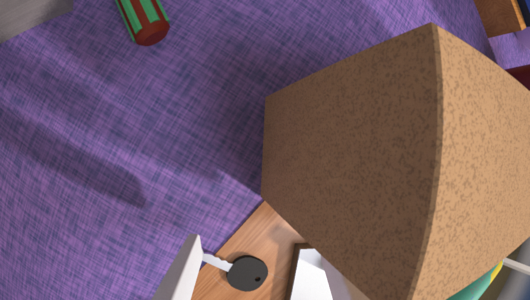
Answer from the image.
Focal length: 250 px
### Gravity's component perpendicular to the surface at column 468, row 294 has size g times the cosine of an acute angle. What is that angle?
About 29°

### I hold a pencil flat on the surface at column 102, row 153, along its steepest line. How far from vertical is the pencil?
About 90°

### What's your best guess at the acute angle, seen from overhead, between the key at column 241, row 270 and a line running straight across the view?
About 33°

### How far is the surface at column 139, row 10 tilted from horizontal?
About 8°

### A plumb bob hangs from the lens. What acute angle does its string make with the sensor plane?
About 74°

